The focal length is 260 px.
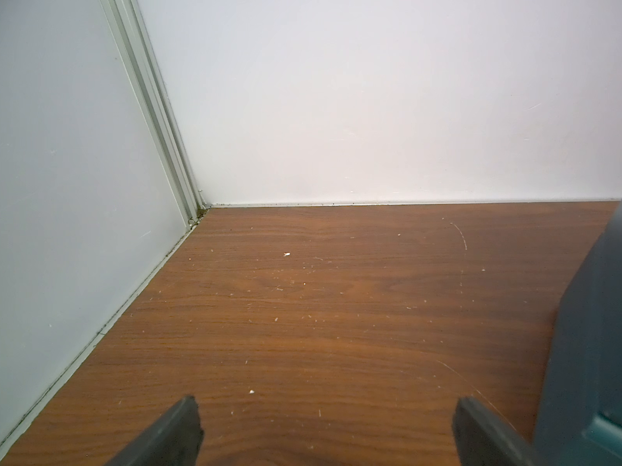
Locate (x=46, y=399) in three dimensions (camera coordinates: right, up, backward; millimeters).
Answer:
(-228, -134, -226)

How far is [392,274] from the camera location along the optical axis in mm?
304

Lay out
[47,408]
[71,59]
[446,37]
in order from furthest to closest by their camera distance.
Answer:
[446,37]
[71,59]
[47,408]

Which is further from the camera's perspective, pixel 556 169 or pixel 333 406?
pixel 556 169

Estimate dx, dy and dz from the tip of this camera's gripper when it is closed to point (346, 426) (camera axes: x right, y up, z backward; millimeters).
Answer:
(20, -73, -86)

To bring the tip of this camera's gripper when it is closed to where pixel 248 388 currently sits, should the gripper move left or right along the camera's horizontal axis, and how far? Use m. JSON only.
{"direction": "left", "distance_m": 0.056}

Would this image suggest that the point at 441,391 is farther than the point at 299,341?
No

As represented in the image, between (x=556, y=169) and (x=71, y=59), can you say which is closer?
(x=71, y=59)

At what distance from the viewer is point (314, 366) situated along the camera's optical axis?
0.720 feet

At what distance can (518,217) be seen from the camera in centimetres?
38.5

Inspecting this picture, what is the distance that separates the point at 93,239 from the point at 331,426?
0.325 m

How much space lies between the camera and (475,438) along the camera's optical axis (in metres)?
0.070

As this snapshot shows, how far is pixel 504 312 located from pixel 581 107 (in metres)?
0.349

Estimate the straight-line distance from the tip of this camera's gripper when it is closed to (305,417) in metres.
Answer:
0.119

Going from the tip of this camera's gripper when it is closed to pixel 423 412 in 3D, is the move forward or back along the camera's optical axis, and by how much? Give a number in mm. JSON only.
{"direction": "forward", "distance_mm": 88}

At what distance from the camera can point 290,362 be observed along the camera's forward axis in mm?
225

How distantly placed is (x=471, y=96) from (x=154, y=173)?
486 mm

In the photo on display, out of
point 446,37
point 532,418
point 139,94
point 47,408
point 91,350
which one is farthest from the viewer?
point 139,94

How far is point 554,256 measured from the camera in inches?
12.06

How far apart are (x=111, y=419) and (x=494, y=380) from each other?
303mm

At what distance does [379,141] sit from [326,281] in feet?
0.819

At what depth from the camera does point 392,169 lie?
0.453 meters

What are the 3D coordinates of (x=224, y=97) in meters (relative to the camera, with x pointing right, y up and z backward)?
(-0.134, 0.195, -0.430)

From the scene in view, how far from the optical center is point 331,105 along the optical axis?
1.361ft

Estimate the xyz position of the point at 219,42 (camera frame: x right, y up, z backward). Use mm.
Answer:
(-127, 250, -395)

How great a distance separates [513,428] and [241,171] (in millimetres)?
475

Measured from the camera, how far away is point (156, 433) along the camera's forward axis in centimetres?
7.1
